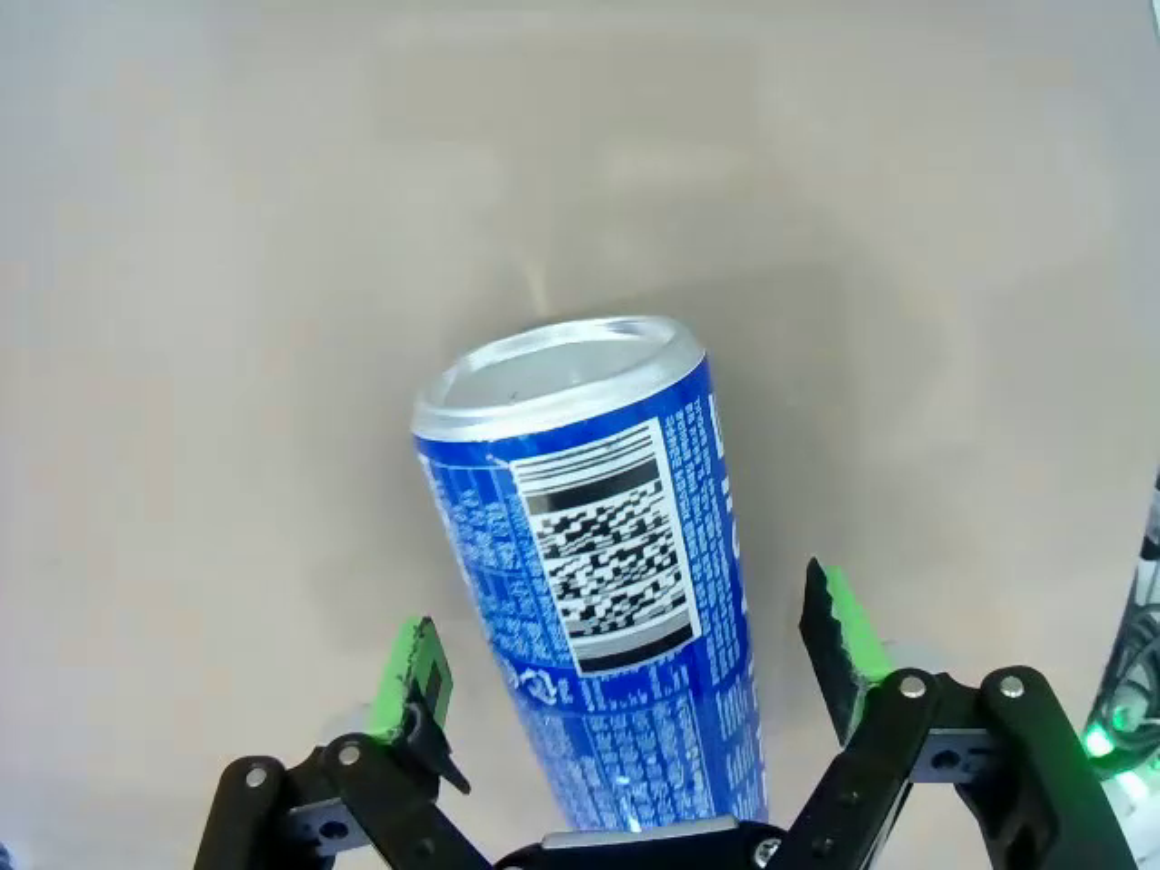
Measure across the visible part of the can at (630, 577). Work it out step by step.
True span ≈ 4.5 cm
Endpoints: (476, 603), (739, 559)
Apparent span = √((739 - 476)² + (603 - 559)²) = 267 px
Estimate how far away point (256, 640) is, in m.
0.163
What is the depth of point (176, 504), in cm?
14.7
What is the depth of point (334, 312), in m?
0.132
